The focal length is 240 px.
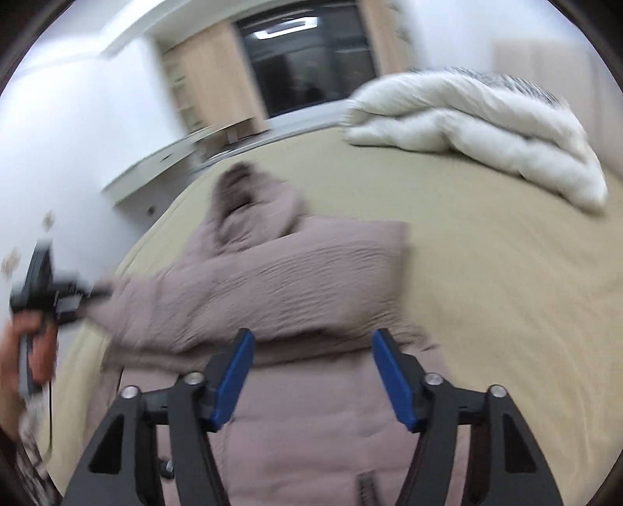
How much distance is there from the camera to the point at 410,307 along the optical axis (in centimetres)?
21.3

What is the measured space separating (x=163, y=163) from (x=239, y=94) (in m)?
1.197

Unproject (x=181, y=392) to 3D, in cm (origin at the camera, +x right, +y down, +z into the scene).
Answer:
(-4.4, 4.1, 6.5)

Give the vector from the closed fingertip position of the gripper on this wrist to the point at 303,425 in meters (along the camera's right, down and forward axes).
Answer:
(-0.007, 0.072, 0.012)

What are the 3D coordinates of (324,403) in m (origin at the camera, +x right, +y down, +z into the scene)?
(0.009, 0.095, 0.150)

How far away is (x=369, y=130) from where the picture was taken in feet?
2.108

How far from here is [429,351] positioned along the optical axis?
16.6 cm

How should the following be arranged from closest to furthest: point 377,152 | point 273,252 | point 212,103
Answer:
point 273,252 < point 377,152 < point 212,103

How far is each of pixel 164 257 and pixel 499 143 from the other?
0.797 m

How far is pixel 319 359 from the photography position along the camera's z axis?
0.590 feet

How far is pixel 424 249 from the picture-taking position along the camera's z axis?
27.0 centimetres

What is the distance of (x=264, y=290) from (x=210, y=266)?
74 mm

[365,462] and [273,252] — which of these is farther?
[273,252]

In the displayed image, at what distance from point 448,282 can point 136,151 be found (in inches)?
91.08

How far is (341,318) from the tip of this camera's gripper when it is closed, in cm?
4.7

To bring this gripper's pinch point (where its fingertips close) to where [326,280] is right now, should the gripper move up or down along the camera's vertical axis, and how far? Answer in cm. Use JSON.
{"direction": "up", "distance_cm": 2.8}

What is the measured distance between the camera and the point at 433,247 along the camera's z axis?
0.882 ft

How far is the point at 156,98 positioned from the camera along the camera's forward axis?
1307mm

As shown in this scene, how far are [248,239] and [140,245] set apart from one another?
0.533m

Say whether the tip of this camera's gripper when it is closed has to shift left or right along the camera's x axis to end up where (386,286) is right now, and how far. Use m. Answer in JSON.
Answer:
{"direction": "right", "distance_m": 0.060}

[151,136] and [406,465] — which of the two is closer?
[406,465]

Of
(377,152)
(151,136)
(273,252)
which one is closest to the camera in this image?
(273,252)

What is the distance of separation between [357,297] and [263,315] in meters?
0.074

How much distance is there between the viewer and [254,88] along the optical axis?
190.2 cm

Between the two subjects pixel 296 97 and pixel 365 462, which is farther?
pixel 296 97

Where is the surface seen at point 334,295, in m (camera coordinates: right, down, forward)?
(0.017, 0.020, 0.184)

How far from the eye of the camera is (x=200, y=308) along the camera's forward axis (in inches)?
7.80
